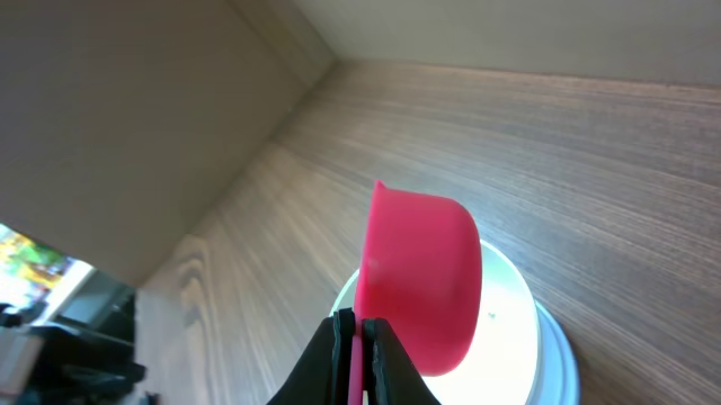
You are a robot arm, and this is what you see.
| straight-line distance the point at (614, 376) to the point at (446, 126) (centimeters) | 35.7 |
| distance from camera to the point at (614, 376) (centimeters) | 25.5 |
| distance the point at (174, 75) to the point at (109, 258) (centimeters) | 45.2 |
| camera depth of the point at (285, 71) (centimeters) | 88.4 |
| the point at (277, 207) camera depth (centimeters) | 69.9 |
| the point at (109, 258) range from camera (centimeters) | 85.2 |
| the point at (174, 75) depth value (centimeters) | 77.4 |
